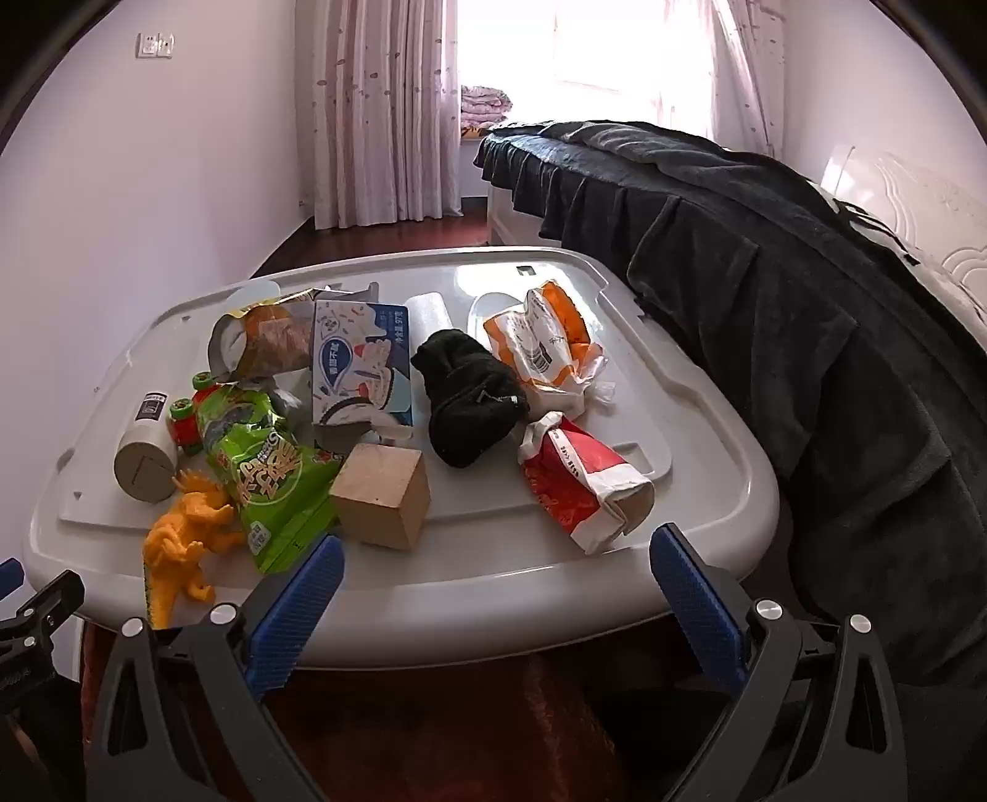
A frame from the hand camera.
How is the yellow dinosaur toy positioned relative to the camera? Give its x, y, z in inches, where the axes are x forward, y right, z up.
(5.0, -5.8, -2.2)

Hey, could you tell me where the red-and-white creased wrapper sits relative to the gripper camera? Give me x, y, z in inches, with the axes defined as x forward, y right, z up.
(6.3, 1.4, -0.9)

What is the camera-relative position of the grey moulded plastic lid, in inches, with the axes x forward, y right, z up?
(9.5, 6.0, -0.2)

